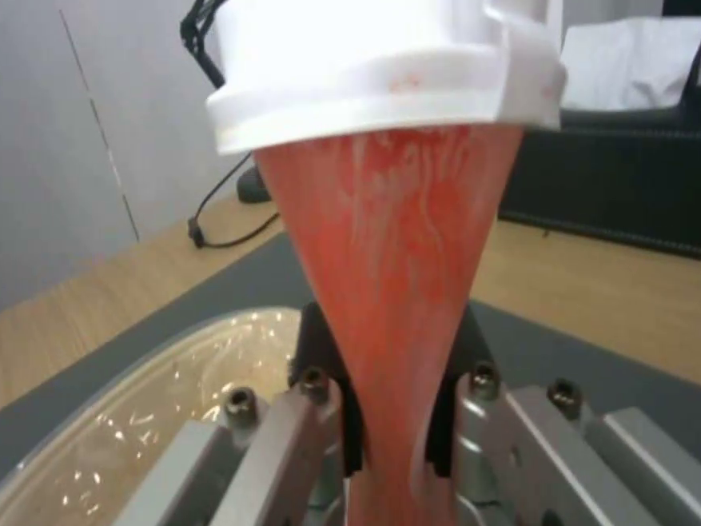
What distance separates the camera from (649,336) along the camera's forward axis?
0.307m

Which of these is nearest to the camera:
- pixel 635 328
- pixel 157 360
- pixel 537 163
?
pixel 157 360

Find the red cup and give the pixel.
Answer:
(396, 290)

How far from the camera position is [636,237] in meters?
0.399

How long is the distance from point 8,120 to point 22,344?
2.179 feet

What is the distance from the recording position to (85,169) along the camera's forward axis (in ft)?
3.304

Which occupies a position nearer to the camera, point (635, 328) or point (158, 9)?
point (635, 328)

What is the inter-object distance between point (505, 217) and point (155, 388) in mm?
411

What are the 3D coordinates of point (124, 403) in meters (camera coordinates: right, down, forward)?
(-0.152, 0.071, 0.259)

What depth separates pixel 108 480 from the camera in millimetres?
239

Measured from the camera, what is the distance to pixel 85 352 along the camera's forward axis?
0.447 metres

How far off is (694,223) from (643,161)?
6.1 centimetres

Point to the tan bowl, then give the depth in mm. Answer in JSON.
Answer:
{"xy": [123, 442], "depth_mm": 251}

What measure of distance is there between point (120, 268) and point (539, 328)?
0.604 meters

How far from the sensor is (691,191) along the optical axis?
35.7 centimetres

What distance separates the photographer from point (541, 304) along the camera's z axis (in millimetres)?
359

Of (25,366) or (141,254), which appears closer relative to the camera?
(25,366)

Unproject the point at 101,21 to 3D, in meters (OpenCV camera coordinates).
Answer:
(-0.621, -0.452, 0.953)

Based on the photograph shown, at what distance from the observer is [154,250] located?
2.098ft
